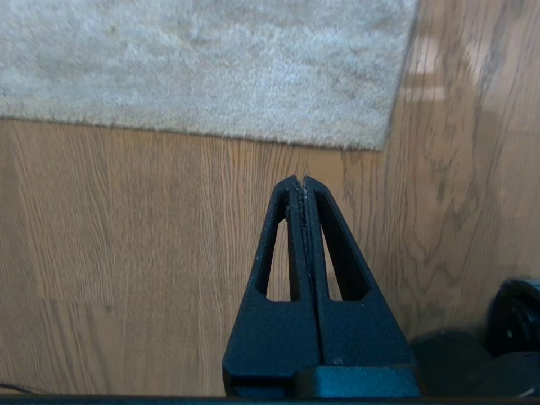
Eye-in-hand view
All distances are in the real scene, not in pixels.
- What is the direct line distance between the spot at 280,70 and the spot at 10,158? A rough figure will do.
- about 15 in
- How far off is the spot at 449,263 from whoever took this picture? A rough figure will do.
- about 21 in
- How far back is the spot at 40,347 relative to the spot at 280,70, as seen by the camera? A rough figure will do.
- about 8 in
